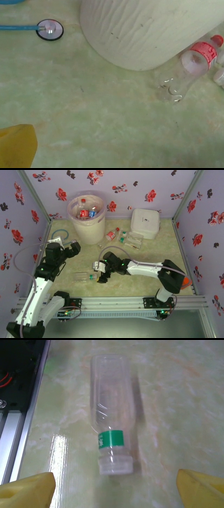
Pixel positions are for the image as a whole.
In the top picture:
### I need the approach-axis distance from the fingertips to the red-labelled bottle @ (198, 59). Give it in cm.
In the pointing direction, the distance still to close between the jaws and the red-labelled bottle @ (198, 59) is 31.6 cm.

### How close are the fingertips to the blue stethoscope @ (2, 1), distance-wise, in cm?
The gap from the gripper tips to the blue stethoscope @ (2, 1) is around 36.8 cm.

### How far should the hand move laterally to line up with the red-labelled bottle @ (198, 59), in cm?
With respect to the gripper tips, the lateral displacement of the red-labelled bottle @ (198, 59) is 11.6 cm right.

